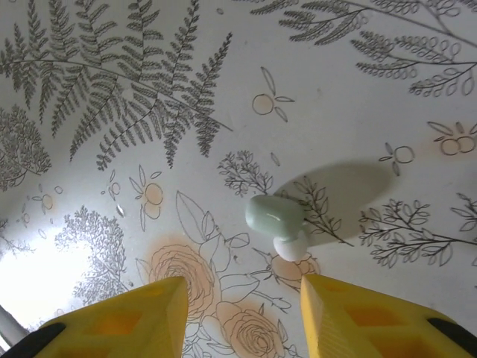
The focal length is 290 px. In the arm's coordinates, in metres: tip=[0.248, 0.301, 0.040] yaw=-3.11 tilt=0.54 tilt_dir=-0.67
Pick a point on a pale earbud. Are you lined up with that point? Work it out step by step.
Pale earbud: at (277, 216)
Spot straight below the gripper: (272, 260)
Offset right in the image ≈ 0.005 m
Offset up in the image ≈ 0.020 m
Image right, in the arm's axes = (cos(yaw), sin(yaw)) = (cos(-3.11), sin(-3.11)) = (-1.000, -0.032)
Image up, in the arm's axes = (-sin(yaw), cos(yaw)) = (0.032, -1.000)
Move = offset right × image right + offset up × image up = 0.005 × (-1.000, -0.032) + 0.020 × (0.032, -1.000) = (-0.004, -0.020) m
Target = tip + move = (0.248, 0.301) + (-0.004, -0.020) = (0.244, 0.281) m
Length of the move = √((-0.004)² + (-0.020)²) = 0.02040 m
Lined up (within 0.02 m)? 0.02040 ≥ 0.02, so no
